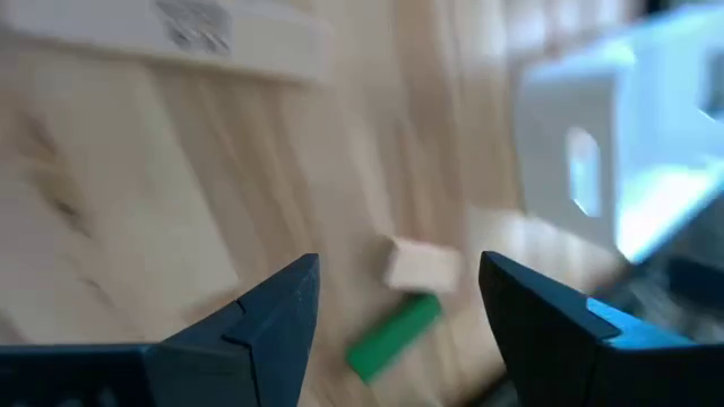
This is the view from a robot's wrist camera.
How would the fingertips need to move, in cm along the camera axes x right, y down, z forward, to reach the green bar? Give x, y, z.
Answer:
(0.7, 7.0, 14.5)
